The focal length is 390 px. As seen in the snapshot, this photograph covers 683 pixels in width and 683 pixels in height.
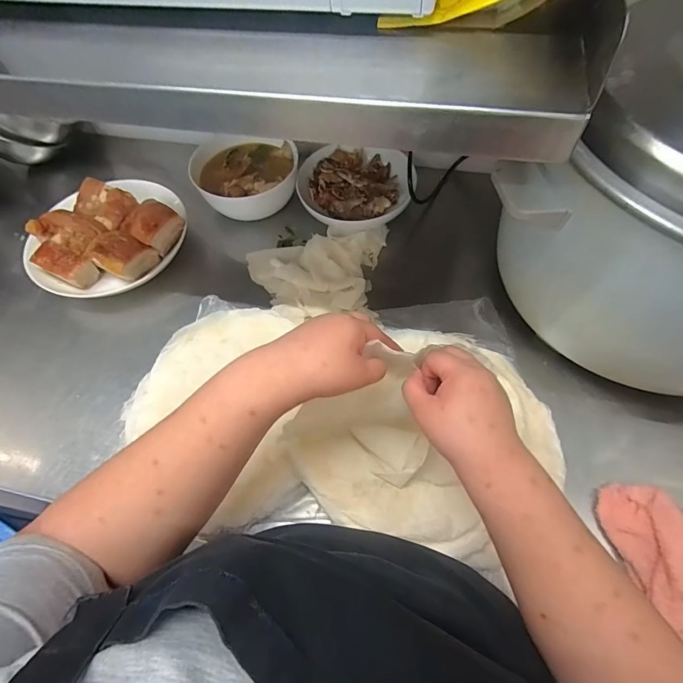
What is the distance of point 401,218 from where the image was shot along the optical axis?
2.306 feet

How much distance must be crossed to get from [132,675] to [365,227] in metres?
0.579

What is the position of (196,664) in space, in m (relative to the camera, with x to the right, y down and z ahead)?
(-0.062, 0.138, 0.165)

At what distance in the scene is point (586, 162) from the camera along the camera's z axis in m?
0.333

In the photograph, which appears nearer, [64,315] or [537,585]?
[537,585]

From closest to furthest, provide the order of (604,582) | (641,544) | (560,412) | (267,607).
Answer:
(267,607) → (604,582) → (641,544) → (560,412)

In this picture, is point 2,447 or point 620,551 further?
point 2,447

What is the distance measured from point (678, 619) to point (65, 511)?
1.828 feet

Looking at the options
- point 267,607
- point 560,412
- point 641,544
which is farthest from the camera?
point 560,412

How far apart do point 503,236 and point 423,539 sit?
406 mm

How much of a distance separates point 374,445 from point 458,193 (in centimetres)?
49.8

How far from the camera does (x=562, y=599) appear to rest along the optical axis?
10.50 inches

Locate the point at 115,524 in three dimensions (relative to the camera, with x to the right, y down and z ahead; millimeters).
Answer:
(-167, 135, 285)

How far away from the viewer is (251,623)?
175 mm

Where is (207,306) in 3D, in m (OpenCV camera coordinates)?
(-0.207, -0.054, 0.597)

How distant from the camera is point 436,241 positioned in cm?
72.5

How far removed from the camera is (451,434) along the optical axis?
12.45 inches

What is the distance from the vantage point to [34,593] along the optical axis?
227 mm

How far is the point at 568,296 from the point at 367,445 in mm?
283

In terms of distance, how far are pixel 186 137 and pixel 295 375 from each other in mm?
784

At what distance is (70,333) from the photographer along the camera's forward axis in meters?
0.604

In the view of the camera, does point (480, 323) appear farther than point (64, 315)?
No

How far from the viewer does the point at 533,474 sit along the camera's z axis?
0.297m
